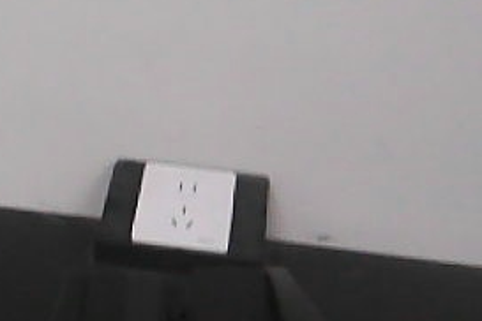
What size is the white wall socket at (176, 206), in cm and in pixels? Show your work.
Physical span ≈ 8.5 cm
Edges: (137, 201), (232, 213)
Apparent span = √((232 - 137)² + (213 - 201)²) = 96 px
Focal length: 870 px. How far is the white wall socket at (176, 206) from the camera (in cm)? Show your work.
Depth = focal length · physical span / apparent span = 870 · 8.5 / 96 = 77.0 cm
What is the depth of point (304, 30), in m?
0.76
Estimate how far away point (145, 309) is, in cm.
10.4
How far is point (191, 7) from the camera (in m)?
0.77
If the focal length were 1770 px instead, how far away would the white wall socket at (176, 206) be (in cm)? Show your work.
Depth = focal length · physical span / apparent span = 1770 · 8.5 / 96 = 156.7 cm
